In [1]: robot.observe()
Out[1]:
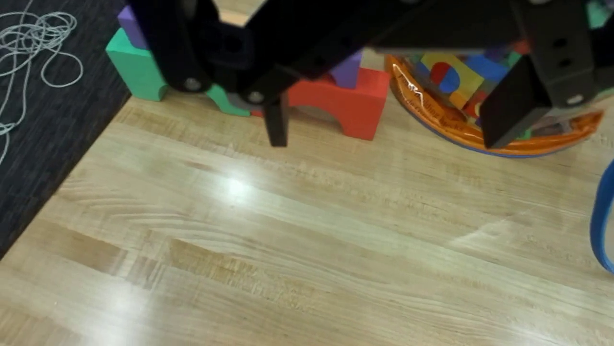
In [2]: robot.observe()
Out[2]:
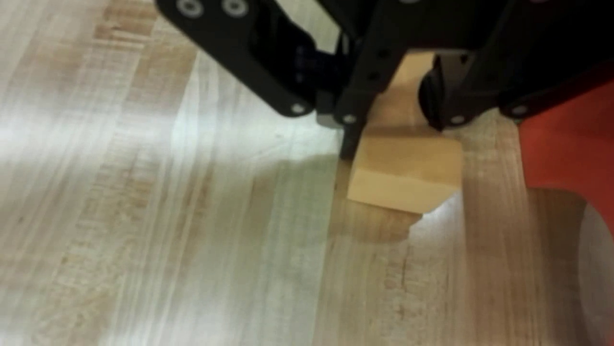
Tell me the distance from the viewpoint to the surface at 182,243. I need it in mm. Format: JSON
{"answer_mm": 151}
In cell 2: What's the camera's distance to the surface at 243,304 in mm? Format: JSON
{"answer_mm": 143}
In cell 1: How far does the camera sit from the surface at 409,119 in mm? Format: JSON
{"answer_mm": 362}
